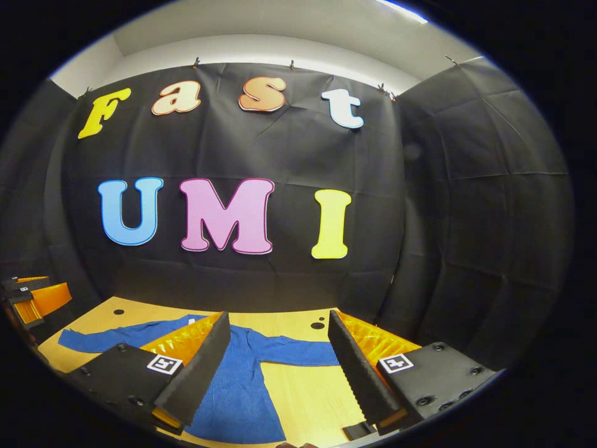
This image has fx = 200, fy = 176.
Question: Checking: how far is point <375, 138> from my camera right now, in centimeters?
Answer: 87.9 cm

Question: Work out whether point <148, 195> or point <264, 86> is the more distant one.
Answer: Point <264, 86>

Question: Say which is more distant from the camera: point <401, 210> or point <147, 226>.
Answer: Point <401, 210>

Question: What is the direct line distance between point <203, 131> and point <375, 138>, in centimeters?
Answer: 80.8 cm

Question: Are the camera and point <288, 160> separated by more than 50 cm?
Answer: Yes

